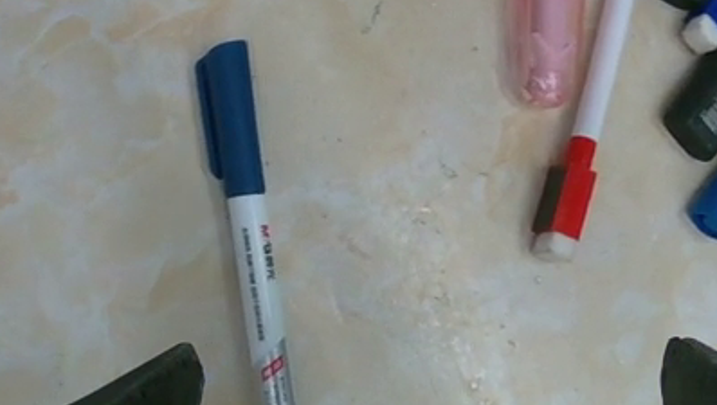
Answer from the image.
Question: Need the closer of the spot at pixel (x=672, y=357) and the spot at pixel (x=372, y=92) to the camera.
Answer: The spot at pixel (x=672, y=357)

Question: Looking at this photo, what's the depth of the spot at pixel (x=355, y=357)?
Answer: 22.9 cm

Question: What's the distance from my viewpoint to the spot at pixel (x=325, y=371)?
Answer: 22.6 cm

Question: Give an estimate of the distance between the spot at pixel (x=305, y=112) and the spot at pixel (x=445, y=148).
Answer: 4.5 cm

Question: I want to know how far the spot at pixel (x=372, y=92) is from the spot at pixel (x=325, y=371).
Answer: 8.4 cm

